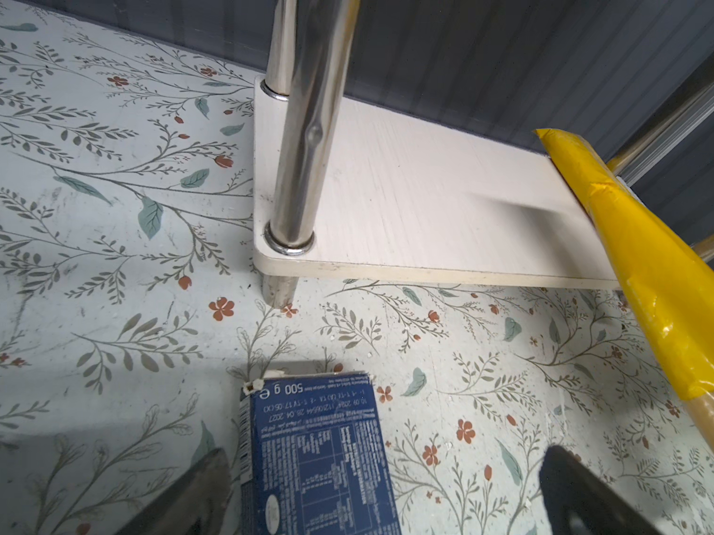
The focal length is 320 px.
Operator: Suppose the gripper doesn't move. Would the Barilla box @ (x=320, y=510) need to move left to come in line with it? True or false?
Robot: False.
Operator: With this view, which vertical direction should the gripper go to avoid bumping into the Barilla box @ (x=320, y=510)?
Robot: Up.
